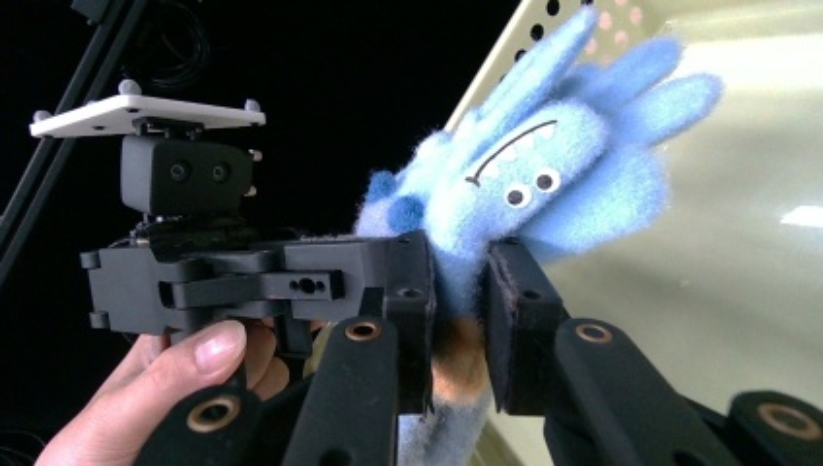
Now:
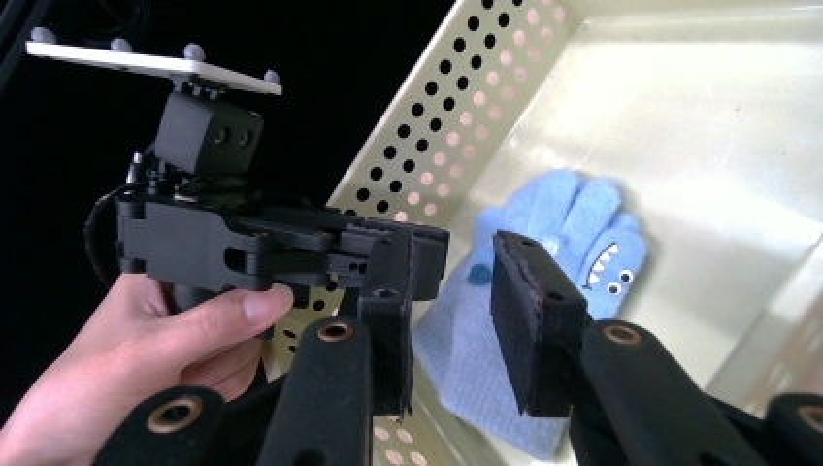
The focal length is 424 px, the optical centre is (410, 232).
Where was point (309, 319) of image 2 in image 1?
hidden
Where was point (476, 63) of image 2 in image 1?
hidden
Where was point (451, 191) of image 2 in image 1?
hidden
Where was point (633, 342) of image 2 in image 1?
on the gripper
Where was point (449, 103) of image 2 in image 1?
hidden
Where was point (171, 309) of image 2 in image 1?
hidden
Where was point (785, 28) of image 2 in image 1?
out of view
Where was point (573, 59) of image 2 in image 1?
hidden
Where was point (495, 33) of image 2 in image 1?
hidden
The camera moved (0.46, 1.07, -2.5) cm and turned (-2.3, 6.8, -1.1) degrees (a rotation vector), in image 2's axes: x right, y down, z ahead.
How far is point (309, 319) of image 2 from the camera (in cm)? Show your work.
In image 1: hidden, so can't triangulate
Depth ≈ 26.5 cm
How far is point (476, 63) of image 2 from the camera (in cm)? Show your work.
In image 1: hidden, so can't triangulate
Depth ≈ 26.1 cm
